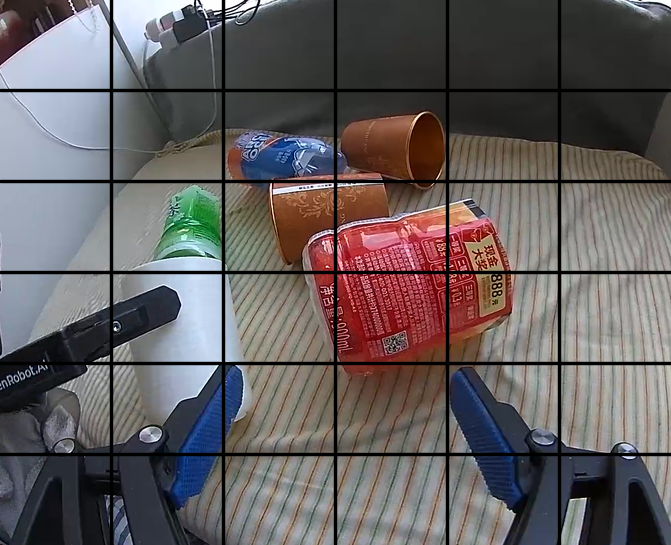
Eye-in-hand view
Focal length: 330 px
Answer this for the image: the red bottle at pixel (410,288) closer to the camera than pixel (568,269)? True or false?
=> True.
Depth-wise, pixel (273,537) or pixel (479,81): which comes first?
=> Should be pixel (273,537).
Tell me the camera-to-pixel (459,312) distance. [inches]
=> Approximately 5.8 inches.
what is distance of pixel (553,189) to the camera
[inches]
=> The depth is 9.7 inches.
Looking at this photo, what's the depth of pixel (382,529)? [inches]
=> I'd estimate 5.3 inches.
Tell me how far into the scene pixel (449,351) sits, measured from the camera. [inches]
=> I'd estimate 7.4 inches.
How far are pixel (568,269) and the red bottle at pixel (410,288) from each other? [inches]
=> approx 5.9 inches
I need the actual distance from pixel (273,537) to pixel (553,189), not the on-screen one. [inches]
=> approx 13.7 inches
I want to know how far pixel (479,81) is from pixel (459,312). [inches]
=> The distance is about 12.4 inches.
